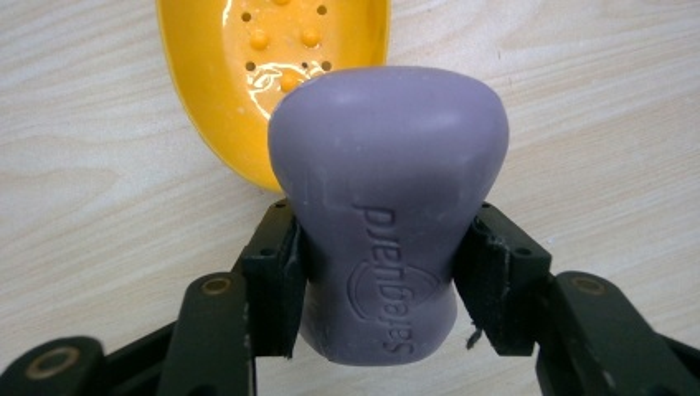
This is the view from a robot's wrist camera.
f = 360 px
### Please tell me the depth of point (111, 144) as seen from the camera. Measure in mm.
163 millimetres

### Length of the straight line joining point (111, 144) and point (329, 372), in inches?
5.9 inches

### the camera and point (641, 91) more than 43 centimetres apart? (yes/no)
no

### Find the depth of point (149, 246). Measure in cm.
16.6 centimetres

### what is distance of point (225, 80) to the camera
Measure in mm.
134 millimetres

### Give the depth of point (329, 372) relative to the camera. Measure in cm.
17.6 centimetres

